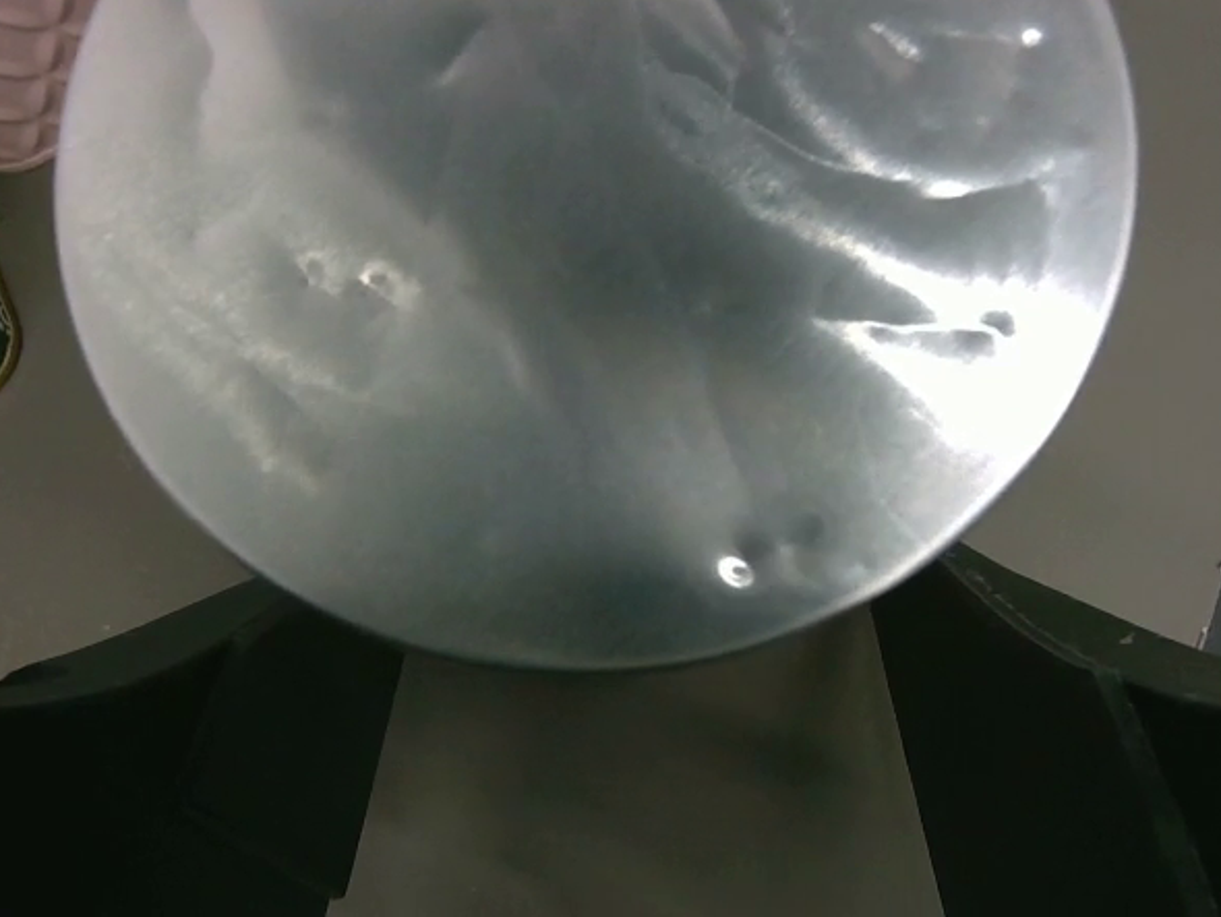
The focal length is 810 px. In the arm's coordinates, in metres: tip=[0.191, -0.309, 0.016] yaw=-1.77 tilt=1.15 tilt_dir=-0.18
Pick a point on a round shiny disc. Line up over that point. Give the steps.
Round shiny disc: at (584, 294)
Where the gripper would land: (638, 525)
Error right in the picture ≈ 0.001 m
Error up in the picture ≈ 0.006 m
Picture right, in the arm's axes = (cos(yaw), sin(yaw)) = (cos(-1.77), sin(-1.77)) = (-0.198, -0.980)
Picture up, in the arm's axes = (-sin(yaw), cos(yaw)) = (0.980, -0.198)
Move = error right × picture right + error up × picture up = 0.001 × (-0.198, -0.980) + 0.006 × (0.980, -0.198) = (0.006, -0.002) m
Goal = tip + move = (0.191, -0.309) + (0.006, -0.002) = (0.197, -0.311) m
Distance to move = √(0.006² + (-0.002)²) = 0.006 m
Lined up before the move (within 0.02 m)? 0.006 < 0.02, so yes
